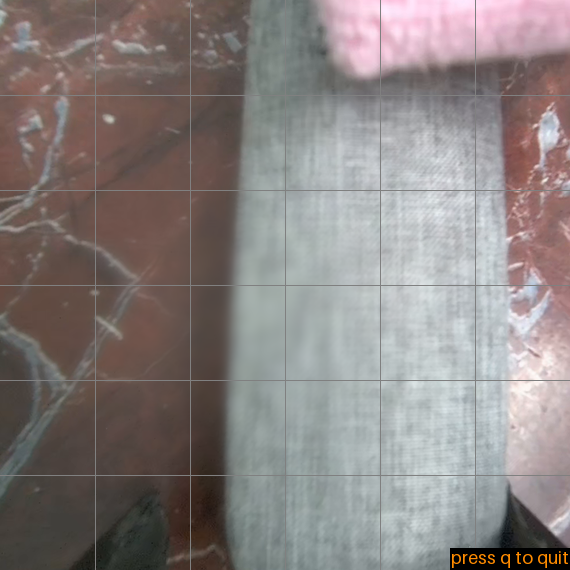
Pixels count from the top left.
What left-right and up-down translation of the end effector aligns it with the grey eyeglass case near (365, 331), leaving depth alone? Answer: right: 0.3 inches, up: 1.8 inches
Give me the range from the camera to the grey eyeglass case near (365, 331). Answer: approximately 3.0 inches
